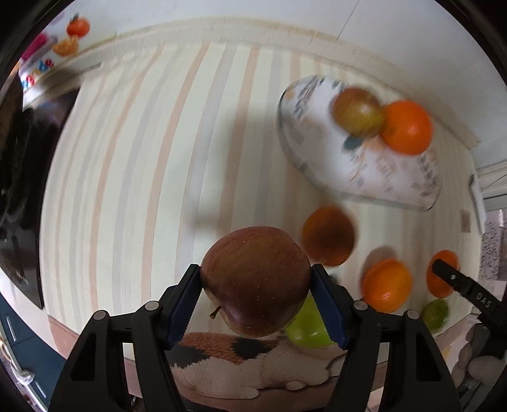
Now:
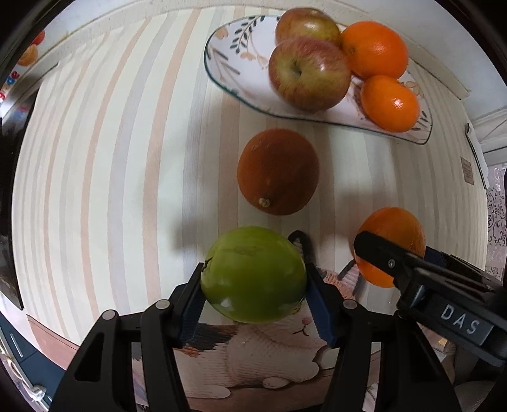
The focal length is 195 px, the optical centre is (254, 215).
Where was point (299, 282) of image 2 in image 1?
on the gripper
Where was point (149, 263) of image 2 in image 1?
hidden
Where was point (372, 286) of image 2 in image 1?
hidden
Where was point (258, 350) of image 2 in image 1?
[289, 359]
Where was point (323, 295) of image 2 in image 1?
on the gripper
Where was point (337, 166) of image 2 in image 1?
[362, 226]
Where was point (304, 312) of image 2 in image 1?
hidden
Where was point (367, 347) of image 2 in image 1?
on the gripper
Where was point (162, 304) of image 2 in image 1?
on the gripper
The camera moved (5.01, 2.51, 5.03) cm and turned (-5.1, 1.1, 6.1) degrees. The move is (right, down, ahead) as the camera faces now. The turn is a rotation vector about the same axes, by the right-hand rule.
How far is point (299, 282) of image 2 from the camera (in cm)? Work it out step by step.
Same point in image 1: it moves with the camera, so can't triangulate
Depth by eye ~ 8.7 cm
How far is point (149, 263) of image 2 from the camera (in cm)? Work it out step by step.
Same point in image 1: hidden, so can't triangulate
Depth by eye ~ 13.9 cm
